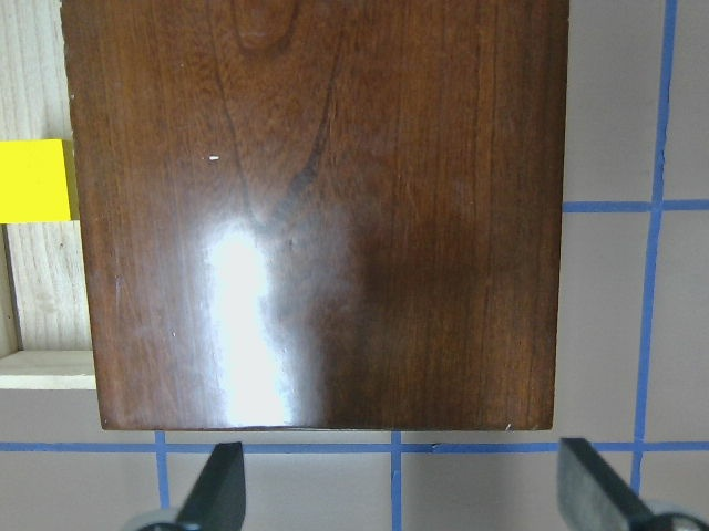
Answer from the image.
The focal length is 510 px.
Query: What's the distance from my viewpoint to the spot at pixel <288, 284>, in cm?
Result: 27.9 cm.
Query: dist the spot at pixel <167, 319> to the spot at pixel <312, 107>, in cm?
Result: 13.9 cm.
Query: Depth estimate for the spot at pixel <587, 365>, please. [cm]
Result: 50.0 cm.
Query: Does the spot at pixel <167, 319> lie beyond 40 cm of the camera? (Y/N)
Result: N.
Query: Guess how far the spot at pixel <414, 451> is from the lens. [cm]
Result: 51.7 cm.
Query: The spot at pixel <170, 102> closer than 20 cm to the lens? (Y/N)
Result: N.
